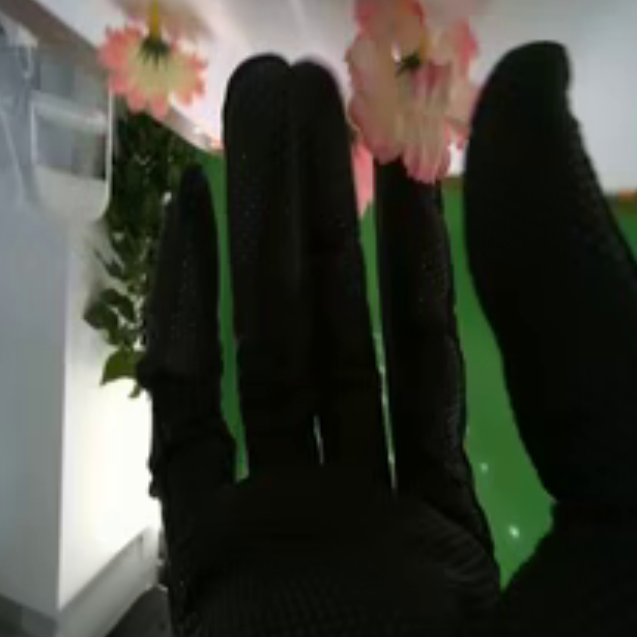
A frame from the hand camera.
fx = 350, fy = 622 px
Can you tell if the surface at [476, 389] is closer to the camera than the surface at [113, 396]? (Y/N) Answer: Y
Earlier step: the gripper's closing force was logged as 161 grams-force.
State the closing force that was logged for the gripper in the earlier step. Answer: The logged closing force was 161 grams-force.
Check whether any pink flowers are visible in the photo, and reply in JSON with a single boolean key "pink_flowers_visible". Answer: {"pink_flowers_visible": true}
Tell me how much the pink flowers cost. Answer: I can't tell the price of the flowers from the photo.
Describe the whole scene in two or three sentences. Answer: A black, glove-like hand with textured fingers fills much of the view, in front of a bright green surface. Pink flowers hang into view at the top, and leafy greenery shows on the left beside white surfaces. The background is pale and brightly lit.
